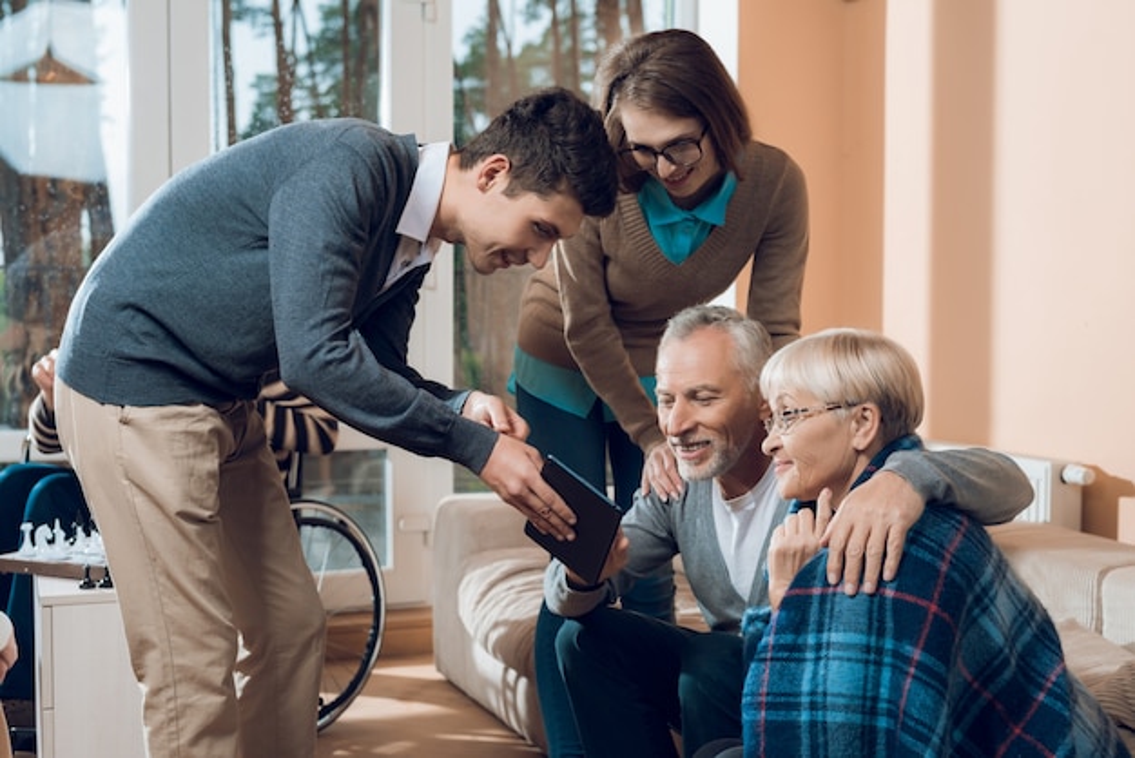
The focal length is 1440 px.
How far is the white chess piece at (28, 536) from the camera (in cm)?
304.3
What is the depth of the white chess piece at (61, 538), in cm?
302.1
